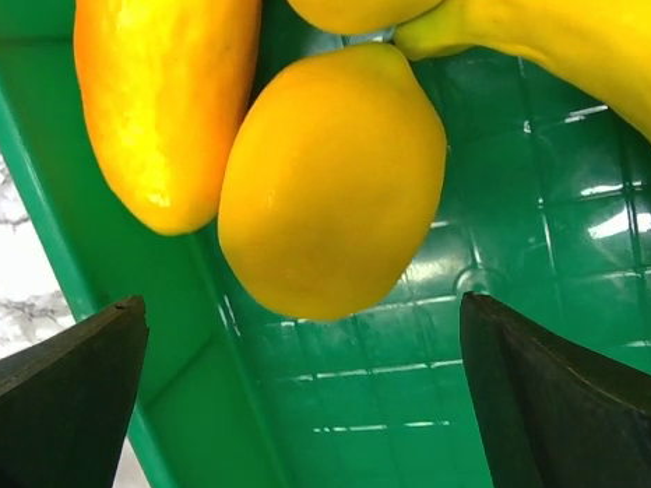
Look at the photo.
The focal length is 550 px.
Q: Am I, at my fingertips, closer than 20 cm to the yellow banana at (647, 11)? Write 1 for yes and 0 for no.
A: 1
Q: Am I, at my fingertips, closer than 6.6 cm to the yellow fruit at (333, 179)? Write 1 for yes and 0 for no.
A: 1
